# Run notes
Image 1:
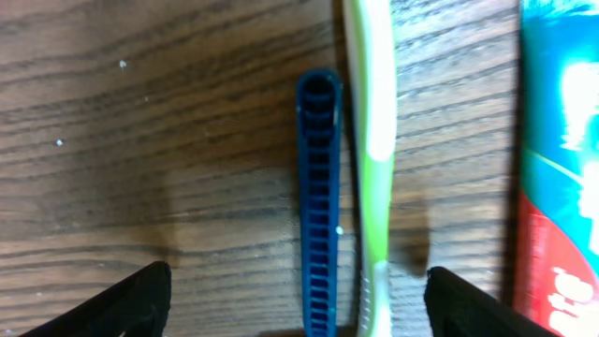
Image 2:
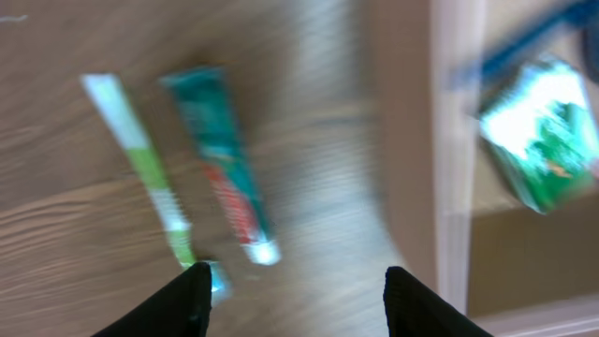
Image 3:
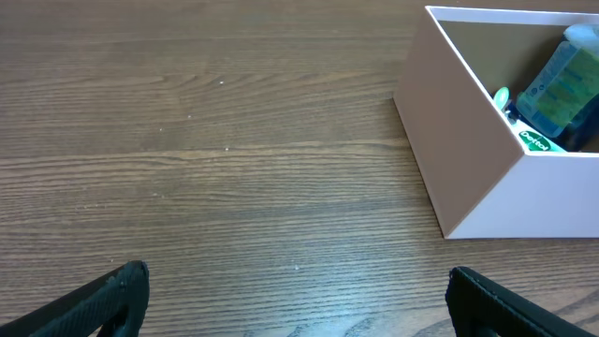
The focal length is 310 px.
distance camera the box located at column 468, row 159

About 21.2 cm.

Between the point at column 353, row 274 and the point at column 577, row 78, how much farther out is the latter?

About 5.2 cm.

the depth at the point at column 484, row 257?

About 23.5 cm.

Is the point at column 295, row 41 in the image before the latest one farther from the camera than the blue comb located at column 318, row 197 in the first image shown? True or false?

True.

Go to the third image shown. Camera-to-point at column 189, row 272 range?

About 21.3 cm.

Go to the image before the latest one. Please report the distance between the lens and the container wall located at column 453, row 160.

About 22.6 cm.

